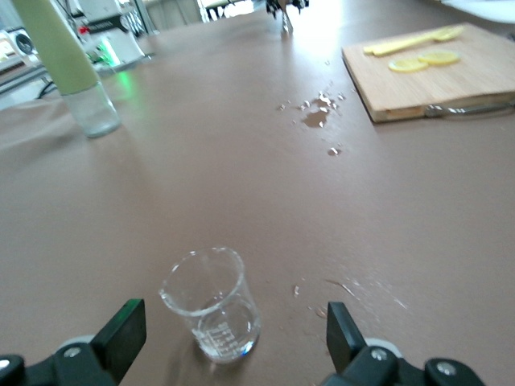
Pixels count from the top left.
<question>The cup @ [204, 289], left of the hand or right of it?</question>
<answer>left</answer>
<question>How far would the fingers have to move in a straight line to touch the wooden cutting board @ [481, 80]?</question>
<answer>426 mm</answer>
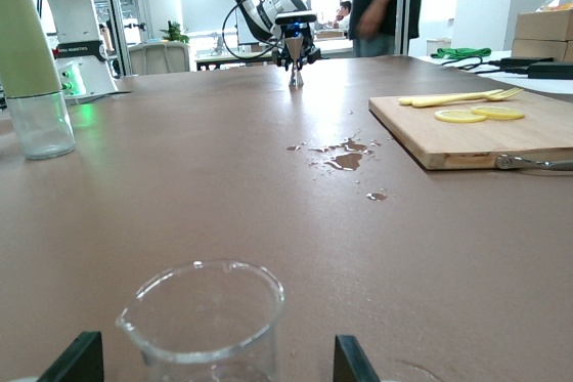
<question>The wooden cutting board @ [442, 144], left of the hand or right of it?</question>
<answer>right</answer>
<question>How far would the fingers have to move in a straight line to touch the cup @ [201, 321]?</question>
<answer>38 mm</answer>
